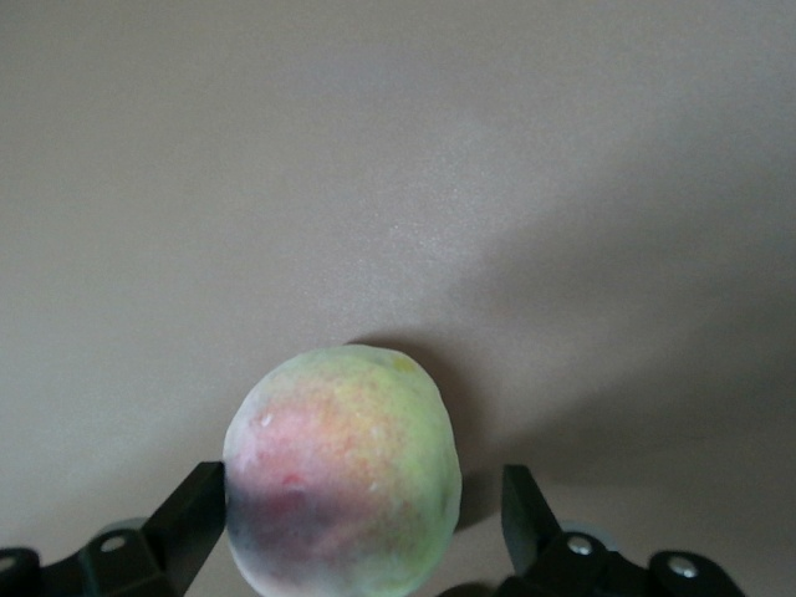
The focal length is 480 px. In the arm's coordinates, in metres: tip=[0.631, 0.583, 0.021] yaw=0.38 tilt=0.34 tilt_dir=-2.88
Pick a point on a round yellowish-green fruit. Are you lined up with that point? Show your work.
Round yellowish-green fruit: pixel (343, 475)
Spot straight below the gripper: (369, 475)
Gap right in the picture: about 0.008 m, after correcting for the viewing angle (in raw pixels, the point is left of the landing spot)
Gap up in the picture: about 0.016 m
Picture right, in the arm's axes = (cos(yaw), sin(yaw)) = (cos(0.38), sin(0.38)) = (0.929, 0.371)
Picture up, in the arm's axes = (-sin(yaw), cos(yaw)) = (-0.371, 0.929)
Move = gap right * picture right + gap up * picture up = 0.008 * (0.929, 0.371) + 0.016 * (-0.371, 0.929) = (0.001, 0.018) m
Goal = tip + move = (0.631, 0.583) + (0.001, 0.018) = (0.632, 0.601) m
Distance to move = sqrt(0.001^2 + 0.018^2) = 0.018 m
Lined up (within 0.02 m)? 0.018 < 0.02, so yes
